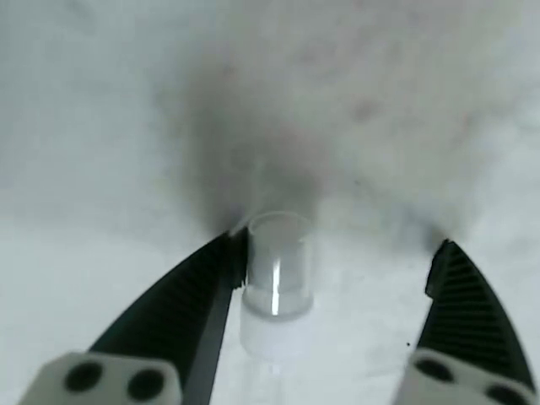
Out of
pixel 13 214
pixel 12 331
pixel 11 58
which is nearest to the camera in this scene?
pixel 11 58

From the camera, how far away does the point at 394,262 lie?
0.143 meters

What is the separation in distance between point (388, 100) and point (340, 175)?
0.091 feet

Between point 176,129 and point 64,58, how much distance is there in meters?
0.036

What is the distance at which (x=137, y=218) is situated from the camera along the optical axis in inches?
5.24

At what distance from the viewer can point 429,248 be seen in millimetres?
140

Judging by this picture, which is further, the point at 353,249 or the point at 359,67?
the point at 353,249

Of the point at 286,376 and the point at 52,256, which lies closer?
the point at 52,256

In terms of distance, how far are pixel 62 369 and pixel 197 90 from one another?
3.11 inches

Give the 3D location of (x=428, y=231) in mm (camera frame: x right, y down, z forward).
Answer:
(54, 10, 137)

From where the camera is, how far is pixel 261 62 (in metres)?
0.110

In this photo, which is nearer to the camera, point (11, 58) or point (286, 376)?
point (11, 58)

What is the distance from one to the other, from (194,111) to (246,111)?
1.6cm

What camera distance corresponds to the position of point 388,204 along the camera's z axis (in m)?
0.132

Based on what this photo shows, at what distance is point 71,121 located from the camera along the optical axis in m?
0.117

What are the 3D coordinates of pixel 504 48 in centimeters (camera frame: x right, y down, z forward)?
(6.5, -4.5, 11.0)

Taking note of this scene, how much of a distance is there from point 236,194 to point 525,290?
0.118 metres

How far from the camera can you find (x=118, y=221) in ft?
0.437

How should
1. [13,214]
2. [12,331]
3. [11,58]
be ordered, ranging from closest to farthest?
[11,58] → [13,214] → [12,331]

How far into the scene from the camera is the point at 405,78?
11.3cm

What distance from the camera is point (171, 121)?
118 mm

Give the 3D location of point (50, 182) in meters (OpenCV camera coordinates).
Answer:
(-0.075, -0.007, 0.126)

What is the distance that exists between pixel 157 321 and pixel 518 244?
12.7cm
